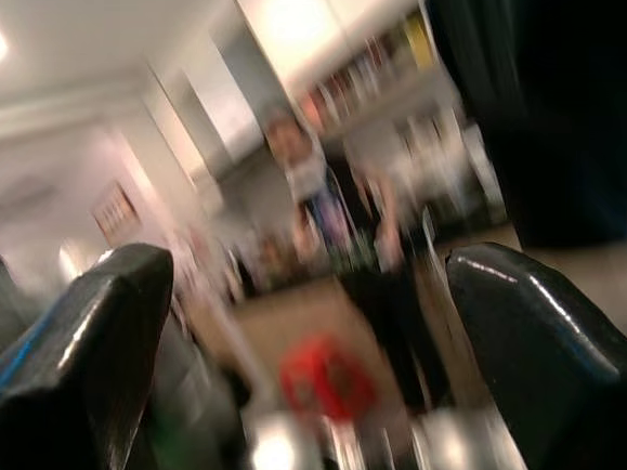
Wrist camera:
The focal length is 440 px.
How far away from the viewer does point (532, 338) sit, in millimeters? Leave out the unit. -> 71
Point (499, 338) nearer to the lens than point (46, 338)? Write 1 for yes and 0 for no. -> 0
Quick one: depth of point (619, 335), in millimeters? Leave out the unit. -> 64
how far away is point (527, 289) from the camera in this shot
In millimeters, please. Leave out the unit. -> 71
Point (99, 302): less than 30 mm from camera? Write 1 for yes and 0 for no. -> 0
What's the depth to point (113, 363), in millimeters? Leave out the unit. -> 66
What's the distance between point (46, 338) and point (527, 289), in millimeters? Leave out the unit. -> 73
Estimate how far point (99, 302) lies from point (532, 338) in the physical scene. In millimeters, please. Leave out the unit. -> 69
